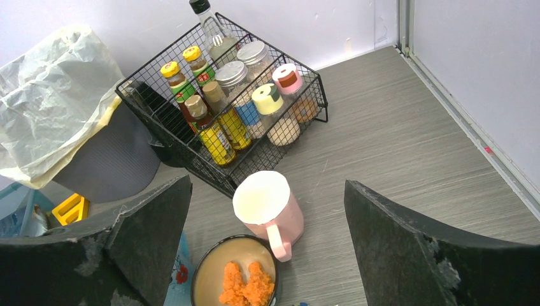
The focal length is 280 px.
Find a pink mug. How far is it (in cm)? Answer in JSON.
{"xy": [265, 205], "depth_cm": 36.0}
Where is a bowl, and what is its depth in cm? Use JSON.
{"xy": [242, 248], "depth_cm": 40.6}
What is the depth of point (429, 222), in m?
0.09
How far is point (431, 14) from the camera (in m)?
0.54
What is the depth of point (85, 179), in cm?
57.3
